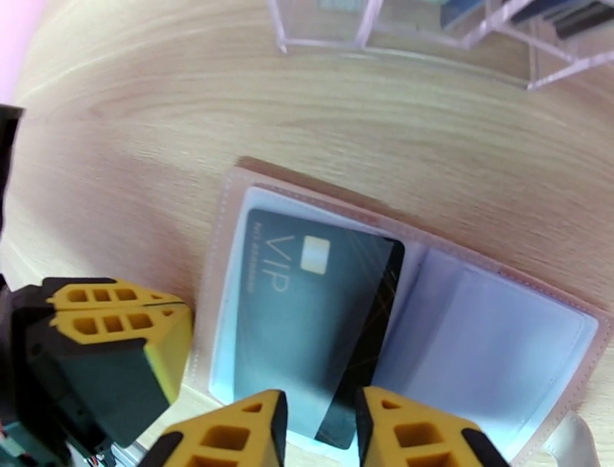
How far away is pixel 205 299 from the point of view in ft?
0.437

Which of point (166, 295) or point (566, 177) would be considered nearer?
point (566, 177)

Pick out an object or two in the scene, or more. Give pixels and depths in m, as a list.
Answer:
- VIP card (307,322): 0.107 m

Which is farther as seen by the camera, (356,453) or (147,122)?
(147,122)

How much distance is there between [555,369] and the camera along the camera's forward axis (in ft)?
0.275

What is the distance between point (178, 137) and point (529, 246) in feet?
0.475

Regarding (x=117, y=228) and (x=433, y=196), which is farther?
(x=117, y=228)

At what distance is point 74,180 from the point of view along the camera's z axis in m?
0.167

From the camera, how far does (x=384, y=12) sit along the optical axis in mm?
92

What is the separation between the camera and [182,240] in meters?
0.134

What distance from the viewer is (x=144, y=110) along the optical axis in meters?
0.135

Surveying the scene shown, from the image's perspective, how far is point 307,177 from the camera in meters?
0.110

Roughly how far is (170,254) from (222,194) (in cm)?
4.2

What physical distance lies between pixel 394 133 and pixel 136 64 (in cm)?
14.5

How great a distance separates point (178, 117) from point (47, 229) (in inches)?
7.24

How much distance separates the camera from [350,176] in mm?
105

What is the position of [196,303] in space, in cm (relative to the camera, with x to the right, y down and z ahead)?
(-5.5, 2.8, 13.6)

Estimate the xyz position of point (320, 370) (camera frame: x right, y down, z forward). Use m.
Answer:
(0.001, 0.045, 0.108)
